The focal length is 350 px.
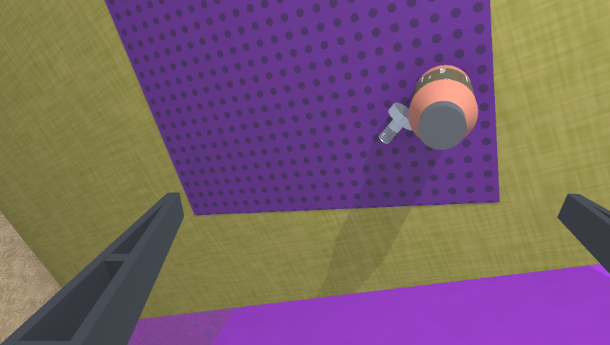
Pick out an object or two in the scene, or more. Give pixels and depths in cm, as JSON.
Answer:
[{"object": "bolt", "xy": [397, 122], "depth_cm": 31.0}, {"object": "bottle", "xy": [443, 107], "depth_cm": 22.4}]

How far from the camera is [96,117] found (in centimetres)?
47.4

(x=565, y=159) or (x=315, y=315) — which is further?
(x=315, y=315)

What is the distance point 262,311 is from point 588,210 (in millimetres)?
1058

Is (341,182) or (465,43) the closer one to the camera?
(465,43)

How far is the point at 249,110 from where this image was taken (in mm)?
388

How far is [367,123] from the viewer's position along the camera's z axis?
13.75 inches

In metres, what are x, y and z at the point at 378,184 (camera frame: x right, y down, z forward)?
(0.078, 0.013, 0.374)

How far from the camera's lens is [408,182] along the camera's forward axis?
0.362 metres

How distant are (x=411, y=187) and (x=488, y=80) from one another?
12.3 cm

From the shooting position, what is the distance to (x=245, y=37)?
35.3 centimetres

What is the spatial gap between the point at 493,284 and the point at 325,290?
0.481 meters

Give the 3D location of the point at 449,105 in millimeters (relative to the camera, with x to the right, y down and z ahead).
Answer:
(93, -43, 226)

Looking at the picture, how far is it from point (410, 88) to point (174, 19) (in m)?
0.253

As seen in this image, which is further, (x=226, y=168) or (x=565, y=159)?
(x=226, y=168)

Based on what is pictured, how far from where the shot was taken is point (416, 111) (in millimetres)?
252

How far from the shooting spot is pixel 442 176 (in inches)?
13.66

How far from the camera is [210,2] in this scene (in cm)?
34.9
